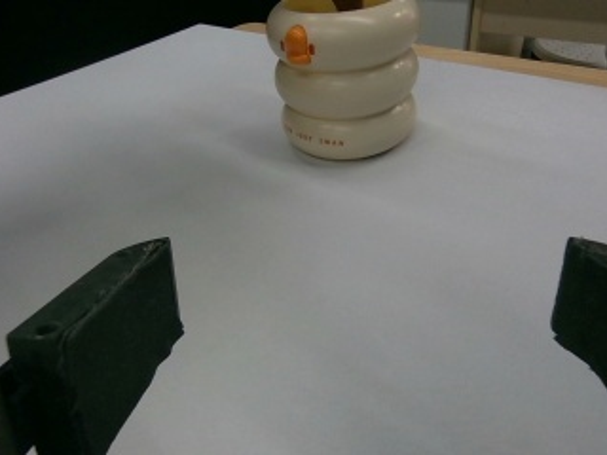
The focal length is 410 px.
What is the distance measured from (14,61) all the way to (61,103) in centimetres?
47.0

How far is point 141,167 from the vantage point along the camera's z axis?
0.332 meters

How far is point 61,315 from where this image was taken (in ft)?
0.205

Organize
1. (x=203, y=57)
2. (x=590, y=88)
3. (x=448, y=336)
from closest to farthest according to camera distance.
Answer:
(x=448, y=336) < (x=590, y=88) < (x=203, y=57)

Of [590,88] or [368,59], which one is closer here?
[368,59]

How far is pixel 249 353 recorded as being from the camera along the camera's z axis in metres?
0.189

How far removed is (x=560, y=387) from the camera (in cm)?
15.6

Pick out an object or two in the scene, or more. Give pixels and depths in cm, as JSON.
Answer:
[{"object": "cream cup", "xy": [344, 80], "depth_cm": 25.9}]

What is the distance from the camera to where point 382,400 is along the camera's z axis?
0.536 ft

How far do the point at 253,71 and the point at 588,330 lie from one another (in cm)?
45.1

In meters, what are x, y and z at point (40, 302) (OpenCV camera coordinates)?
(-0.142, 0.041, 0.232)

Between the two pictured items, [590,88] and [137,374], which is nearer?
[137,374]

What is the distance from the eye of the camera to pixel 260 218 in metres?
0.262

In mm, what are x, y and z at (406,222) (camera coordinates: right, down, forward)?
(62, -3, 242)

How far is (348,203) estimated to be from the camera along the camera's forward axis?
26.3cm

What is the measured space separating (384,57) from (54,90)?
422 millimetres

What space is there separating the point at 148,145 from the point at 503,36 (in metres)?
1.589

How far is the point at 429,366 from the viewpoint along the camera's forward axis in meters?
0.171
